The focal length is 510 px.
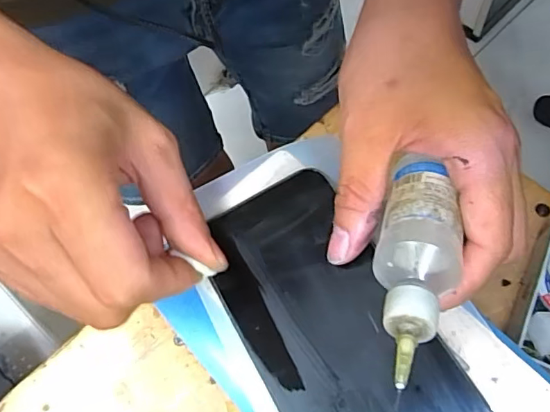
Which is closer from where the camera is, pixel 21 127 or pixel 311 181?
pixel 21 127

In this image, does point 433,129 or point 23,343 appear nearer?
point 433,129

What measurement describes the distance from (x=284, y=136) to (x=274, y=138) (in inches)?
0.78

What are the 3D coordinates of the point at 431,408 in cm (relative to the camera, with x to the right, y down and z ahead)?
(6.5, 8.3, 20.9)

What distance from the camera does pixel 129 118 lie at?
0.224 meters

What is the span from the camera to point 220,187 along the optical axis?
271 millimetres

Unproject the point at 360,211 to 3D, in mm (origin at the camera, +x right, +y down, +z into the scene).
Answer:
(39, 2, 227)

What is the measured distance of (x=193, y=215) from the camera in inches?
9.11

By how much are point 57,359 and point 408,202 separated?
28.9 cm

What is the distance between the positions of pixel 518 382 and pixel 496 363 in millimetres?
11

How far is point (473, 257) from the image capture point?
202 millimetres

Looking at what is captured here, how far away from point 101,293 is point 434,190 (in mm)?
137

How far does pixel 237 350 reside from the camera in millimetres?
231

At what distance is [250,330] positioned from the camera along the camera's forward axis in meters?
0.231

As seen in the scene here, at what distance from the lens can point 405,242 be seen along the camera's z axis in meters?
0.200

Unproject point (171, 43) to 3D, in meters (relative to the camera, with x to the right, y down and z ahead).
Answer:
(-0.105, -0.166, 0.527)

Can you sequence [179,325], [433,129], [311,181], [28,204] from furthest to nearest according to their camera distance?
[179,325]
[311,181]
[433,129]
[28,204]

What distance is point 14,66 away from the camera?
0.219 meters

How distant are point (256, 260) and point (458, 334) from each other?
9.8cm

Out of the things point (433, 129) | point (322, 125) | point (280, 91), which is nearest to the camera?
point (433, 129)

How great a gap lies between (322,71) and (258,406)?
514 millimetres

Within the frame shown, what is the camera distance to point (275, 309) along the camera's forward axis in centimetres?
23.5

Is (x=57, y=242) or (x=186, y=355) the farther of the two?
(x=186, y=355)
